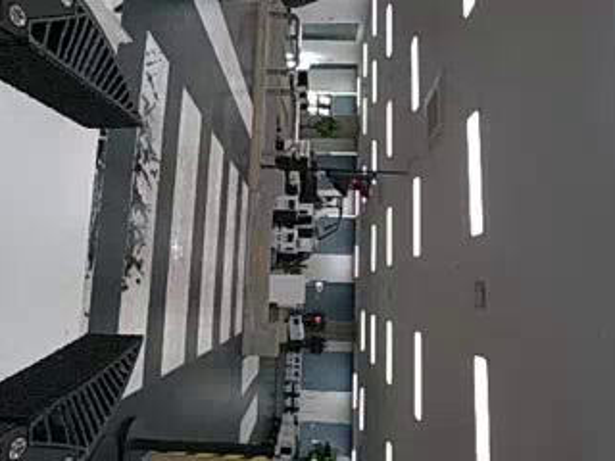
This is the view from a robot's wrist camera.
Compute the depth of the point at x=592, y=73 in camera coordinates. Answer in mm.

around 2531 mm

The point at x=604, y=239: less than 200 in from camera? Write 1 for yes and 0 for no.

1

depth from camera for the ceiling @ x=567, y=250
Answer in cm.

around 271.8 cm

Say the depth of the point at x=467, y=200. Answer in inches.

around 179.4 in

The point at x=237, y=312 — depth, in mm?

around 5925 mm

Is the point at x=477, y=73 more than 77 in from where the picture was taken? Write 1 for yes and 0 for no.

1

